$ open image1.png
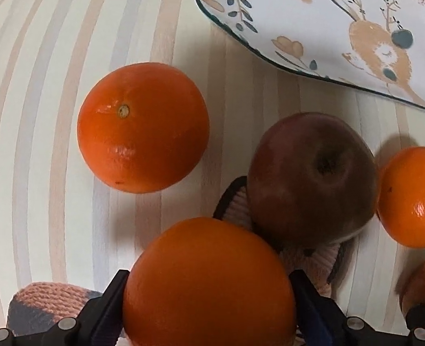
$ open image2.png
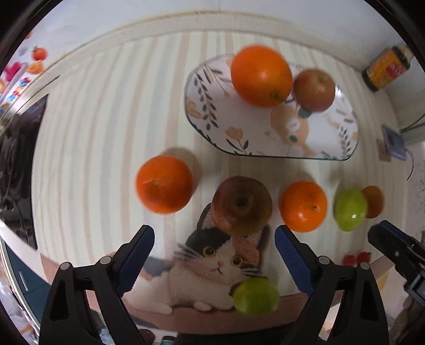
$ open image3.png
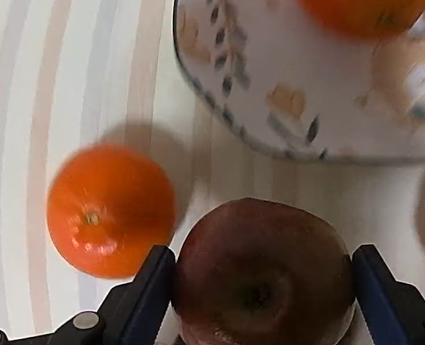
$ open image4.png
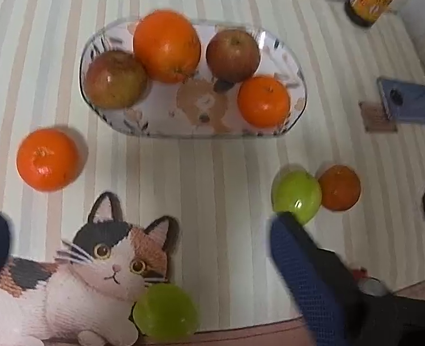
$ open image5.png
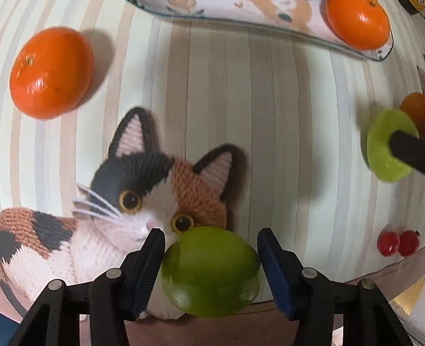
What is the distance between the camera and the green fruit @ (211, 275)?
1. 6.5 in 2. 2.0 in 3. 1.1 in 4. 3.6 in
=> 4
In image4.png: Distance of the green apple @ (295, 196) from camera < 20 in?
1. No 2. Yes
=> 2
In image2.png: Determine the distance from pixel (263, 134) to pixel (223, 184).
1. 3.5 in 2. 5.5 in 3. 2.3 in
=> 1
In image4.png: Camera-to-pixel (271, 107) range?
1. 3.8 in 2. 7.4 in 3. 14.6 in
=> 3
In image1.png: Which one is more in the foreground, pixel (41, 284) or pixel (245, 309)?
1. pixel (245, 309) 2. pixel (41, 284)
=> 1
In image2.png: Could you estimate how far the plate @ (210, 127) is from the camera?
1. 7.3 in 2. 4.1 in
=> 1
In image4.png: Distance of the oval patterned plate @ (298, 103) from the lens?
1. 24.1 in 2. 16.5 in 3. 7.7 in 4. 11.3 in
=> 2
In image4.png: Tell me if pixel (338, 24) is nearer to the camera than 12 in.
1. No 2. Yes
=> 1
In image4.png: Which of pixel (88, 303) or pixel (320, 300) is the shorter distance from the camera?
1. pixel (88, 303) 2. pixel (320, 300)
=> 2
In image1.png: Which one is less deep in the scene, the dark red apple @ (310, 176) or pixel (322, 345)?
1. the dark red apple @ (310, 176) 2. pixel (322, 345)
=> 2
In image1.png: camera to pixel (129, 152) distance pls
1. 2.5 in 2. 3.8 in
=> 2
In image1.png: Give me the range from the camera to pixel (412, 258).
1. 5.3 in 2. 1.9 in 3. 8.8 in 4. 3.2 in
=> 1
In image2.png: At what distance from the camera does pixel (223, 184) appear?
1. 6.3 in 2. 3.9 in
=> 1
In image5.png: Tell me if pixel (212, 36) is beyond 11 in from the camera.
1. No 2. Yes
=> 1
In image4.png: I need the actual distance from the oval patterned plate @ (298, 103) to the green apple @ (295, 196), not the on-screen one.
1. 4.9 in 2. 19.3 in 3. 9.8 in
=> 1
